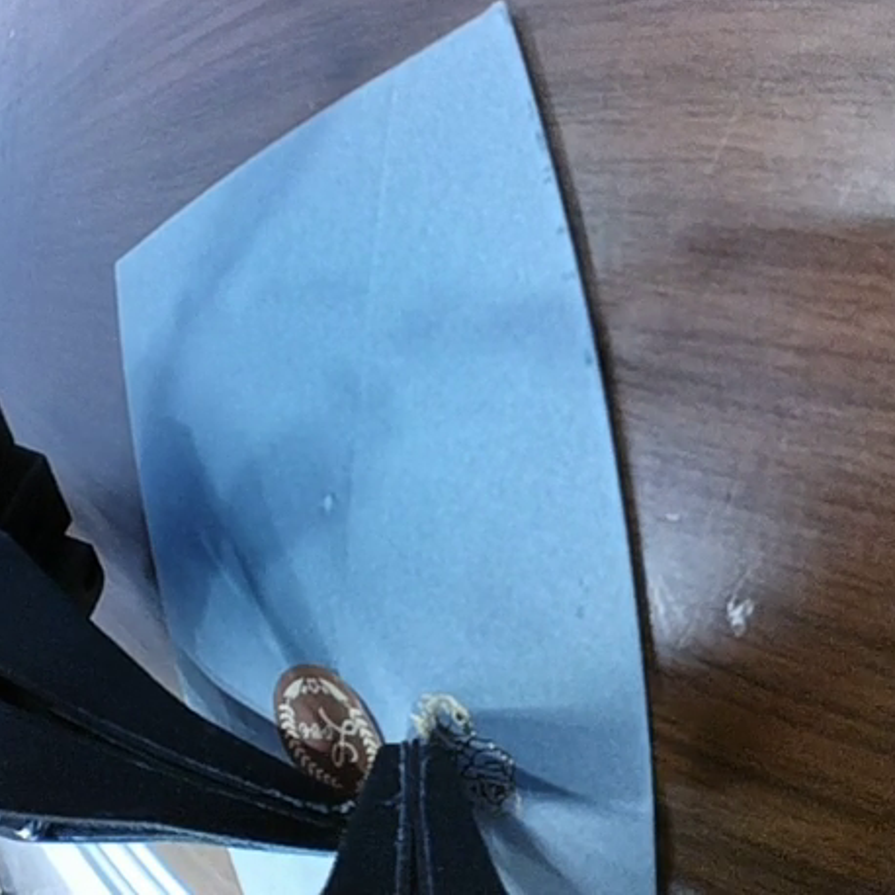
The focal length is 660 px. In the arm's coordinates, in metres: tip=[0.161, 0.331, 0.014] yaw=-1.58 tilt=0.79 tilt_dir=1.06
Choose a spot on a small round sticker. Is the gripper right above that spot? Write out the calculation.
Small round sticker: at (327, 729)
Where the gripper would land: (431, 763)
Offset right in the image ~ -0.023 m
Offset up in the image ~ -0.001 m
Image right, in the arm's axes = (cos(yaw), sin(yaw)) = (cos(-1.58), sin(-1.58)) = (-0.009, -1.000)
Image up, in the arm's axes = (-sin(yaw), cos(yaw)) = (1.000, -0.009)
Move = offset right * image right + offset up * image up = -0.023 * (-0.009, -1.000) + (-0.001) * (1.000, -0.009) = (-0.001, 0.023) m
Goal = tip + move = (0.161, 0.331) + (-0.001, 0.023) = (0.160, 0.354) m
Distance to move = sqrt((-0.001)**2 + 0.023**2) = 0.023 m
Lined up (within 0.02 m)? 0.023 >= 0.02, so no
